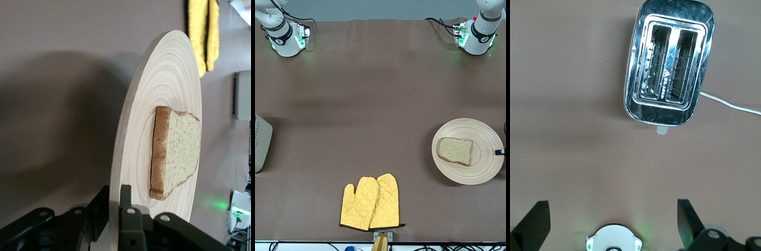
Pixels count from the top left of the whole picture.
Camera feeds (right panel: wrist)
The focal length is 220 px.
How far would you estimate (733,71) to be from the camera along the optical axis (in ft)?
2.022

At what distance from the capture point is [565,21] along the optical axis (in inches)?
21.70

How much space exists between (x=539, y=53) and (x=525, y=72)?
0.218 ft

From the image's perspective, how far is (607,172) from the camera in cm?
67.4

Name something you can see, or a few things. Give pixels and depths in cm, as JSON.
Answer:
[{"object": "toaster", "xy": [668, 59], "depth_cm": 41.9}]

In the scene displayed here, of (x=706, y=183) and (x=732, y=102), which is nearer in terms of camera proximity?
(x=732, y=102)

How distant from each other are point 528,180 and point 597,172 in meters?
0.217

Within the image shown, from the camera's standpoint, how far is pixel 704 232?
0.359 feet

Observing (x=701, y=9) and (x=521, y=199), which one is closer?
(x=701, y=9)

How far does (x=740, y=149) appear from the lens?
0.682 metres

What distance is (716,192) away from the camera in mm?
719

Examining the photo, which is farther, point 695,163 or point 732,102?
point 695,163

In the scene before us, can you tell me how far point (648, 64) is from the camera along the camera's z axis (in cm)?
51.0

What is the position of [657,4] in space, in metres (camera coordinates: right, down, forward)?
(0.039, -0.219, 0.392)

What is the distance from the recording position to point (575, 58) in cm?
57.7

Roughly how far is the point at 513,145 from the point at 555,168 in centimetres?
14.2

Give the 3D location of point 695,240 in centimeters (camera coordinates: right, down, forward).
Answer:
(3.0, 5.7, 10.8)

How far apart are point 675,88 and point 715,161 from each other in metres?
0.321
